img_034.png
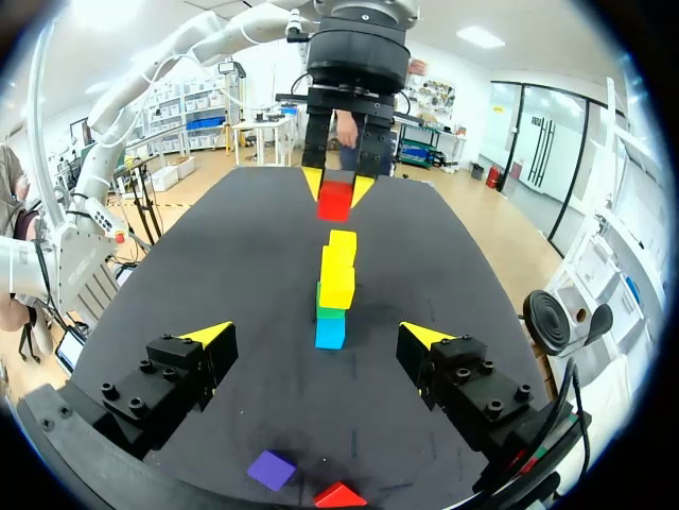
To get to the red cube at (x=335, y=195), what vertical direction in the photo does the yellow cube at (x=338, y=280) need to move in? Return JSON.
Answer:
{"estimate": "up"}
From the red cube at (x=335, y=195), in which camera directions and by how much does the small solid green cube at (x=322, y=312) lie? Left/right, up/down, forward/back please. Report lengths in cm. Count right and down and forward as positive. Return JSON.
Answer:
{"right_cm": -1.4, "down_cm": 11.9, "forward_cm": 1.5}
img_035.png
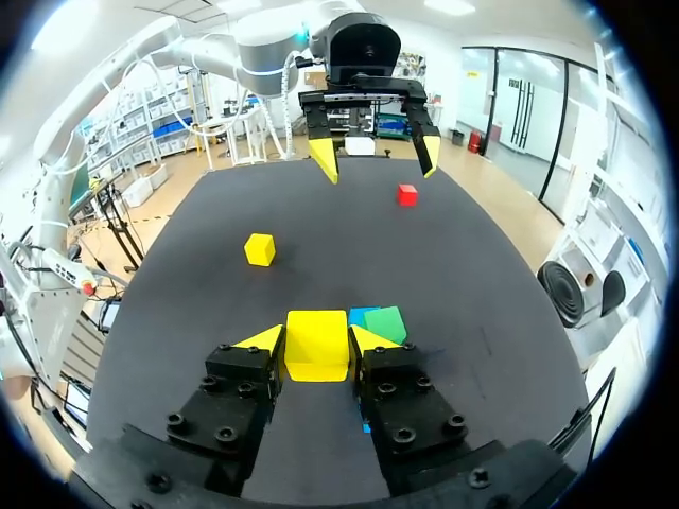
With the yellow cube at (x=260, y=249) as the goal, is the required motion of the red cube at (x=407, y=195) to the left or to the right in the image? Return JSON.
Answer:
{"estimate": "left"}
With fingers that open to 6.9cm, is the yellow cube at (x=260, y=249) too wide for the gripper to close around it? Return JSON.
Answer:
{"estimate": false}
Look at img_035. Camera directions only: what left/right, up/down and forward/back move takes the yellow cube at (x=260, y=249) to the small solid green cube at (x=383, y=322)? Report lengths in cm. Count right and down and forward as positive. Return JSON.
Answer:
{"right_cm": 12.8, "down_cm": 5.6, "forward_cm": -11.2}
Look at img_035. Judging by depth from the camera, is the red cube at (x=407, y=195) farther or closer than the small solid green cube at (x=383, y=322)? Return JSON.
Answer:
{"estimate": "farther"}
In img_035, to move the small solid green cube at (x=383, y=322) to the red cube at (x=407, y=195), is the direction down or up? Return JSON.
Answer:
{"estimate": "up"}
